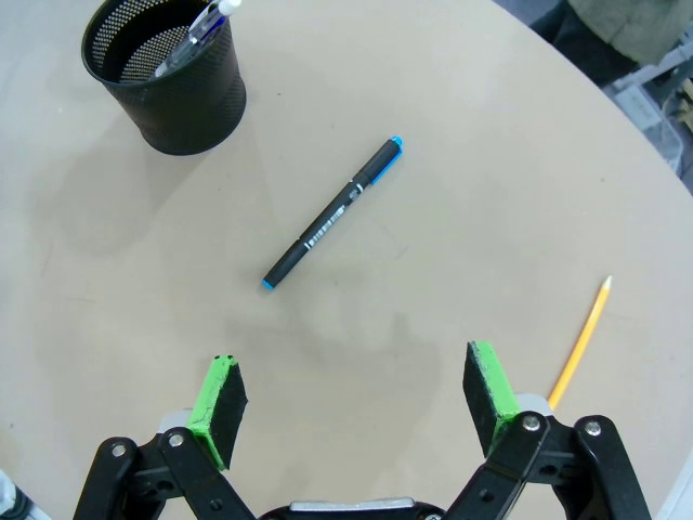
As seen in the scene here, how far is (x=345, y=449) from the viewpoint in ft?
0.788

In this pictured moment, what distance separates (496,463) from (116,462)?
9.0cm

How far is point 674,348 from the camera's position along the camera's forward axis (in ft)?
0.948

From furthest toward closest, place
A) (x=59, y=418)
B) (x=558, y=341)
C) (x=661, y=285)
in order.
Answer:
(x=661, y=285), (x=558, y=341), (x=59, y=418)

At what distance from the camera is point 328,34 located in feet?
0.872

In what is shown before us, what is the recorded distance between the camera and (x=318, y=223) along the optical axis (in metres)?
0.243

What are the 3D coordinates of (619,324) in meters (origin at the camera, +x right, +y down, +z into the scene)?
(0.233, 0.048, 0.279)

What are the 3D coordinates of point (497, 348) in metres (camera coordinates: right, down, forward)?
(0.106, 0.056, 0.261)

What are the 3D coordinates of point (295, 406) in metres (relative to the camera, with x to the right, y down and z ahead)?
(-0.033, 0.088, 0.239)

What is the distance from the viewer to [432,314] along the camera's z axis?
256 millimetres

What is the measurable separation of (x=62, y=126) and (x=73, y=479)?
10.48 inches

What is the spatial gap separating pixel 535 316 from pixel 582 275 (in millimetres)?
58

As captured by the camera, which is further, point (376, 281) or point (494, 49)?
point (494, 49)

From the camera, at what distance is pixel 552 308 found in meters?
0.270

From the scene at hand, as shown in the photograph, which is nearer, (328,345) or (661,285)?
(328,345)

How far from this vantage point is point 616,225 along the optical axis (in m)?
0.286

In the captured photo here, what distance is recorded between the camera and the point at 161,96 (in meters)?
0.169

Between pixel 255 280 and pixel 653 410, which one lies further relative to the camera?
pixel 653 410

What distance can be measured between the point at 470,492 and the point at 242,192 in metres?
0.223

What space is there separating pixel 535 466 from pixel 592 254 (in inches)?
10.25

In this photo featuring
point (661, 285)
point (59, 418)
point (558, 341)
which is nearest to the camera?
point (59, 418)

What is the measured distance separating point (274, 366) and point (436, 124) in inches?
8.00

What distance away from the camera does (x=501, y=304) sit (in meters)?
0.264
